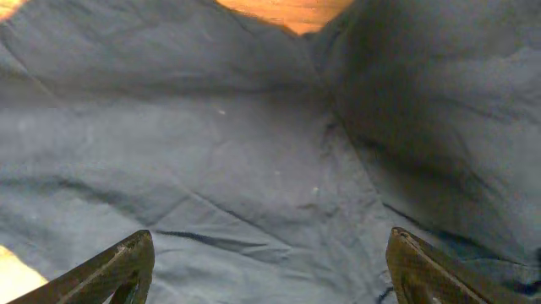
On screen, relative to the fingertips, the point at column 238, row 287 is lower.
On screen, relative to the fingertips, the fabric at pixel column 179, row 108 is higher.
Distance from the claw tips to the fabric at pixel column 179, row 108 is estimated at 0.201 meters.
